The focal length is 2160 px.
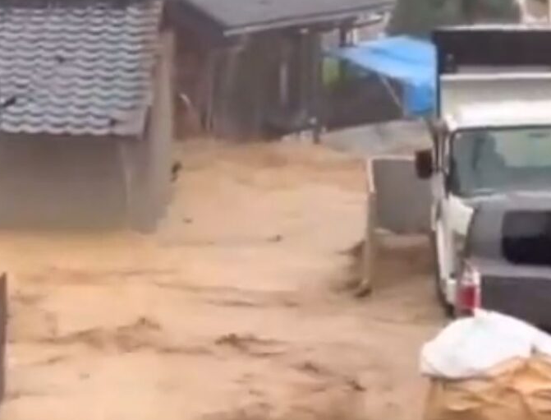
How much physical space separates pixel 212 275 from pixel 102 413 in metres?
7.61

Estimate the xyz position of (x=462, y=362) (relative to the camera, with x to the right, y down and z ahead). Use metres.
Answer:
(1.39, 1.13, 16.07)

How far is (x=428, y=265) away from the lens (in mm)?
25190

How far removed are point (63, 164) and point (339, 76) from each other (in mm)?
15381

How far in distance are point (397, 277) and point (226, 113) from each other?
46.0 feet

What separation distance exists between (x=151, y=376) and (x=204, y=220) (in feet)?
33.5

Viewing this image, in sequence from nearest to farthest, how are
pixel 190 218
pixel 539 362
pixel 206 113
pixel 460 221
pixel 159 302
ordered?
pixel 539 362 → pixel 460 221 → pixel 159 302 → pixel 190 218 → pixel 206 113

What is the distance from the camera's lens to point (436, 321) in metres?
22.7

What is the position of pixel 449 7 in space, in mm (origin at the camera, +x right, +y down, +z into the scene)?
(3867, -4487, 47882)

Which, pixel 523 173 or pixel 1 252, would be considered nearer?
pixel 523 173

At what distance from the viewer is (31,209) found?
2825 cm

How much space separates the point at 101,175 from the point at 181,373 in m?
7.81

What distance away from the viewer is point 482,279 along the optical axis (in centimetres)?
1758

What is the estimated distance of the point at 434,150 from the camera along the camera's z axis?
22496 millimetres

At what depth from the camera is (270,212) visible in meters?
31.7

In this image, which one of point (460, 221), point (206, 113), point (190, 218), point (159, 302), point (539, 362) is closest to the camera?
point (539, 362)

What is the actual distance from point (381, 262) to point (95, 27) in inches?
251

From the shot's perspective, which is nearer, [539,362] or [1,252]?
[539,362]

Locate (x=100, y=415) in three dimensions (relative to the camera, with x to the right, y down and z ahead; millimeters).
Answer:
(-1515, 1779, 18698)

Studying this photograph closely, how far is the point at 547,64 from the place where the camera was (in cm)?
2371

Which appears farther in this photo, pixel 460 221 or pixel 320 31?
pixel 320 31

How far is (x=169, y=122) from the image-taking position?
1242 inches

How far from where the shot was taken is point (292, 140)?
39713mm
